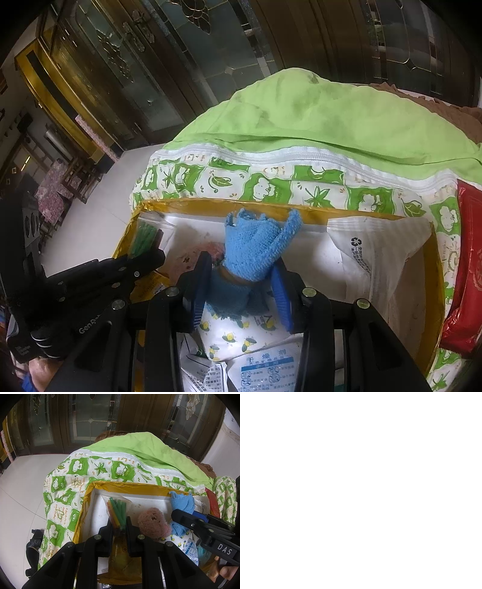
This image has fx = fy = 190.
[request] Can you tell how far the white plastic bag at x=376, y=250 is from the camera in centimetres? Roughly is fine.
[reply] 8
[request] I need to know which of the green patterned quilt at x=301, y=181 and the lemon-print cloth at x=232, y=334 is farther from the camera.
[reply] green patterned quilt
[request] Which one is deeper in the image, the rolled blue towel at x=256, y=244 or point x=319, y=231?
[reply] point x=319, y=231
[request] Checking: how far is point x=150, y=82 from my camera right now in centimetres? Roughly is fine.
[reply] 97
